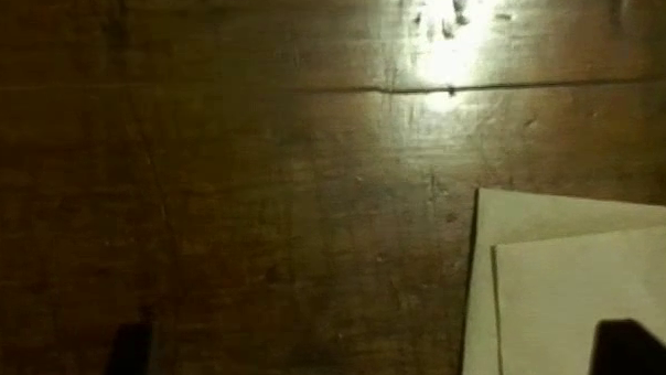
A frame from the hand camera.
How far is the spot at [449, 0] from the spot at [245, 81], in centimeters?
7.9 centimetres
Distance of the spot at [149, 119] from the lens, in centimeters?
27.8 centimetres
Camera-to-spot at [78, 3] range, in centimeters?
27.2 centimetres
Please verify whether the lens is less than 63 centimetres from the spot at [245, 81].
yes
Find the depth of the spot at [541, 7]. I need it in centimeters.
31.1 centimetres
